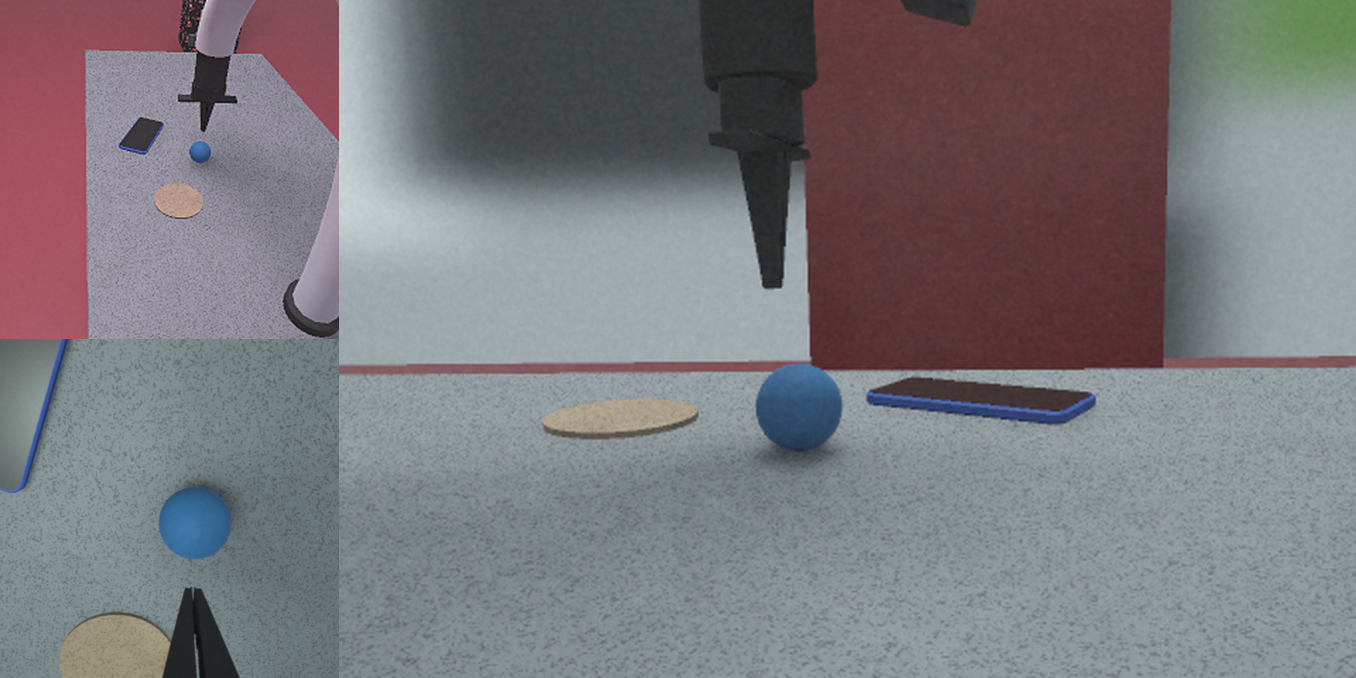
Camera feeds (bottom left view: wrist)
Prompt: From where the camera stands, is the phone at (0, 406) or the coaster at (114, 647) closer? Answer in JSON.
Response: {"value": "phone"}

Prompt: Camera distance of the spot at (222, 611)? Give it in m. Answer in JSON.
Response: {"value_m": 0.266}

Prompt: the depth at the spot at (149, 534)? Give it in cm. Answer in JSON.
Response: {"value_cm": 24.6}

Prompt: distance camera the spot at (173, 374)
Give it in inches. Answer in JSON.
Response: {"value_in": 8.4}

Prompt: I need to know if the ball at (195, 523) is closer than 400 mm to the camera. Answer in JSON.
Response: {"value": true}

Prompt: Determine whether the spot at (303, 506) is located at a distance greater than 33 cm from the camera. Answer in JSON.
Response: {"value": false}

